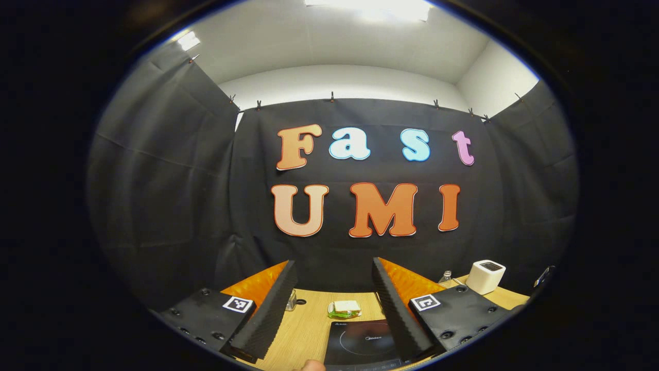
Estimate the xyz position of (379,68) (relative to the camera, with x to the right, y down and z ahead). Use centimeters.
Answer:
(67.8, -176.9, 155.9)

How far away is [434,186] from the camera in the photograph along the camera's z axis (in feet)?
2.39

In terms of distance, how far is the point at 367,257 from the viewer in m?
0.73

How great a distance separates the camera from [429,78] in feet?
4.64

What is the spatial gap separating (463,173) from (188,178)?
4.483ft

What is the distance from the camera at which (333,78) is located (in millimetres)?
1614

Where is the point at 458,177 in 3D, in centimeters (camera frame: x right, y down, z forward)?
(72.2, -5.8, 70.4)

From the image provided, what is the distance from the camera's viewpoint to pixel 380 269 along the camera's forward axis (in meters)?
0.11

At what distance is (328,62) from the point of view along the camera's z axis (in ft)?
5.58

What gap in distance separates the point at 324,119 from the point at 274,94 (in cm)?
135.8

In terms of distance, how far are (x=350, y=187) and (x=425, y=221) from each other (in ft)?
1.42

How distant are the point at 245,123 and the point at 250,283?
1.09 meters

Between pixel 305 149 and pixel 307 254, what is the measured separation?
63.1cm

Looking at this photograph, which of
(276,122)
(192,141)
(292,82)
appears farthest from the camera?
(292,82)

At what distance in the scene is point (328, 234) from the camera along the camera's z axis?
0.78m

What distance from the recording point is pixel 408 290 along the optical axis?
80 millimetres

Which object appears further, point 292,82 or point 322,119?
point 292,82

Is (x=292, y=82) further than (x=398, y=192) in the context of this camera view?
Yes

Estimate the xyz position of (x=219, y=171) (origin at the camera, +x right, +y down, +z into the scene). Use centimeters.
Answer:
(-57.8, -9.3, 73.0)

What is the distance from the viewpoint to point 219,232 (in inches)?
25.68

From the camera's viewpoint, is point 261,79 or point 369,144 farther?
point 261,79

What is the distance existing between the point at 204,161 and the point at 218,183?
152 mm

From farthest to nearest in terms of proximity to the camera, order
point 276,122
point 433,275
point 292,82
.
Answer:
point 292,82, point 276,122, point 433,275
